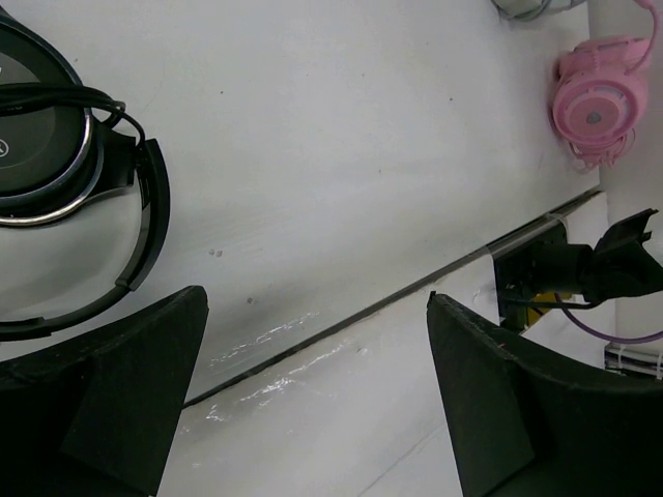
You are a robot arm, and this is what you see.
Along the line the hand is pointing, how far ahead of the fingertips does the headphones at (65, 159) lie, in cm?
4 cm
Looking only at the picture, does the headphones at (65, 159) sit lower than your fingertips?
no
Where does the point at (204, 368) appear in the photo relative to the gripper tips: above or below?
below
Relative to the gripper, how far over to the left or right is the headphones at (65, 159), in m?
0.10 m left
